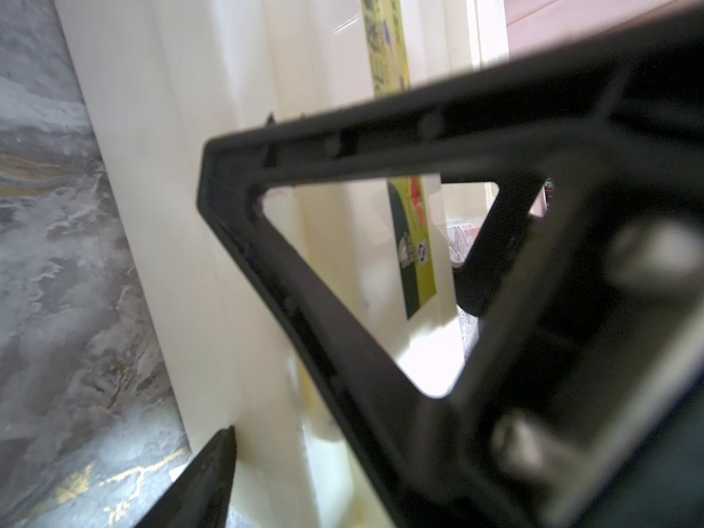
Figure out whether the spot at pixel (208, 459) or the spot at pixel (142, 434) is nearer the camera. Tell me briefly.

Looks like the spot at pixel (208, 459).

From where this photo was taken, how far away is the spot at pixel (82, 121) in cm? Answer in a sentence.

It's roughly 9.8 cm from the lens.

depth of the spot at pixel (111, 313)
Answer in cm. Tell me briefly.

Estimated at 9.9 cm.

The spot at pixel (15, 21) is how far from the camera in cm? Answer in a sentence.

I'd say 8.6 cm.

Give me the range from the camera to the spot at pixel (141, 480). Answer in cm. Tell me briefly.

Approximately 10.2 cm.

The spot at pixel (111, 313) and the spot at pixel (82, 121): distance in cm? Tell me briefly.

About 6.3 cm apart.

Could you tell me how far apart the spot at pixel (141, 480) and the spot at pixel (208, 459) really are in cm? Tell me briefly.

Around 5.4 cm, point to point.

